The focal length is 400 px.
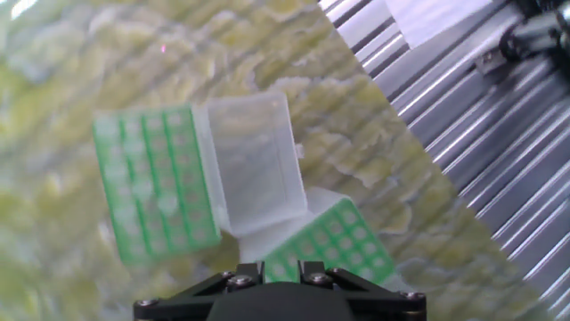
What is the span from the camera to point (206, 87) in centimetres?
48.6

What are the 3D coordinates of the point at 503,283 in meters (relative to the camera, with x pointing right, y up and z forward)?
(0.300, -0.175, 0.561)

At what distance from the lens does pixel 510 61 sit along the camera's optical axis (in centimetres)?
56.1

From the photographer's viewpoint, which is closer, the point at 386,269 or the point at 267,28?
the point at 386,269

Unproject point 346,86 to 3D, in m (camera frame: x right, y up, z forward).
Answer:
(0.075, 0.090, 0.517)

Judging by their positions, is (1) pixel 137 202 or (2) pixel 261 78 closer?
(1) pixel 137 202

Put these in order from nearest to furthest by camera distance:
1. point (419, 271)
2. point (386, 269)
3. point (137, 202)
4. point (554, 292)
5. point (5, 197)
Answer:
point (137, 202), point (386, 269), point (5, 197), point (419, 271), point (554, 292)

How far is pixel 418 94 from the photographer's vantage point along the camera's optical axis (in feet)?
1.76

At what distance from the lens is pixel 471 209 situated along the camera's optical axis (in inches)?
21.78

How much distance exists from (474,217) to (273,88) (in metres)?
0.32

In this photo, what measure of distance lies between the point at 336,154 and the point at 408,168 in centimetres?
10.1

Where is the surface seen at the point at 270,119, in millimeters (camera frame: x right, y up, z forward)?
(-22, 47, 500)

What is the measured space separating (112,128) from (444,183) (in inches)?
16.45

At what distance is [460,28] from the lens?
1.790 ft

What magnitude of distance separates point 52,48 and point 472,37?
52.7 centimetres

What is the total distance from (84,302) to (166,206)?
8.55 inches

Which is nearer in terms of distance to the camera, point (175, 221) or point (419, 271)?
point (175, 221)

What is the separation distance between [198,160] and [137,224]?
0.241 feet

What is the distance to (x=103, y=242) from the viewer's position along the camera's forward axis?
471 mm

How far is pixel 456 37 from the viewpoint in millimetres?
545

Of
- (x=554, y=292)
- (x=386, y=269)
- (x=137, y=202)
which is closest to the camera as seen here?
(x=137, y=202)

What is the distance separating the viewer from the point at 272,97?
50.0 cm

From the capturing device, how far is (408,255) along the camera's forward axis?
537mm
